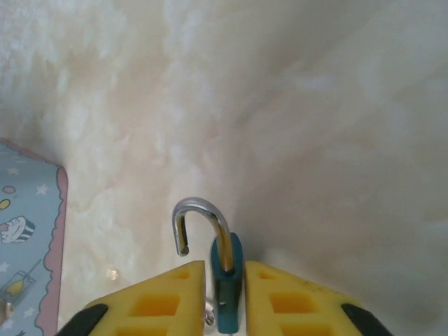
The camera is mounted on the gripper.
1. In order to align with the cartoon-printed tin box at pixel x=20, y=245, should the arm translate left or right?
The cartoon-printed tin box at pixel x=20, y=245? left.
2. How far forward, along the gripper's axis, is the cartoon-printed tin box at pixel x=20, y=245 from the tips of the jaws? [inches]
The cartoon-printed tin box at pixel x=20, y=245: 2.5 in.
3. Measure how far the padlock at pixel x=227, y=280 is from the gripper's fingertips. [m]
About 0.006 m straight-line.
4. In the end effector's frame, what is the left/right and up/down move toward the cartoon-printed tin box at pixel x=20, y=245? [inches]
It's 4.9 in left and 1.6 in down in the gripper's frame.
